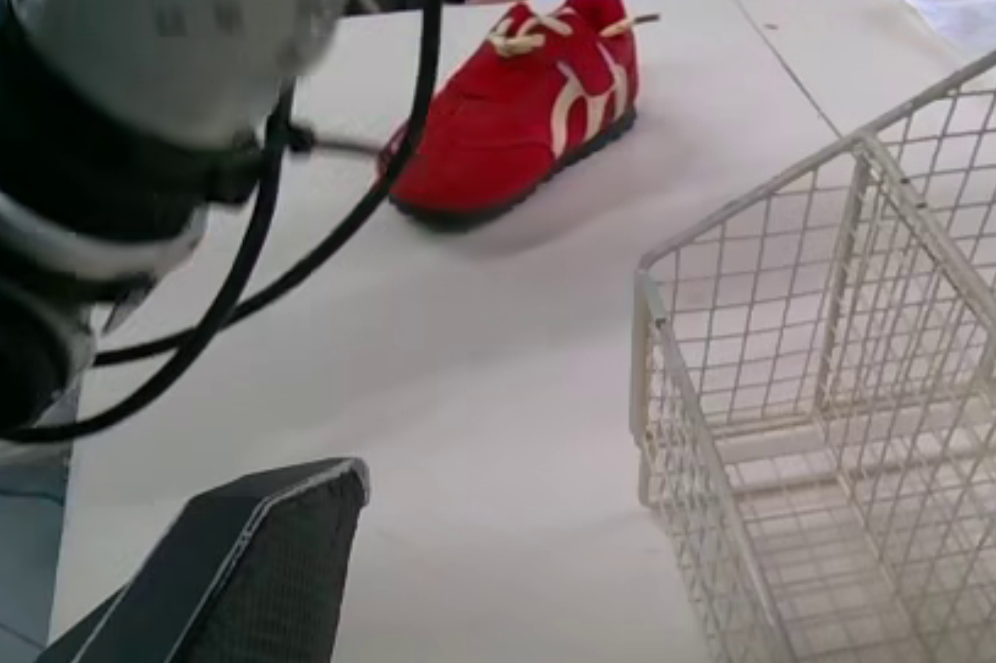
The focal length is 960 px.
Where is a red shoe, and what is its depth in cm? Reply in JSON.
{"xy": [544, 94], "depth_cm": 47.6}
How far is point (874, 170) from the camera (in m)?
0.278
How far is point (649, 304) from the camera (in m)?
0.301
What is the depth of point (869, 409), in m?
0.362
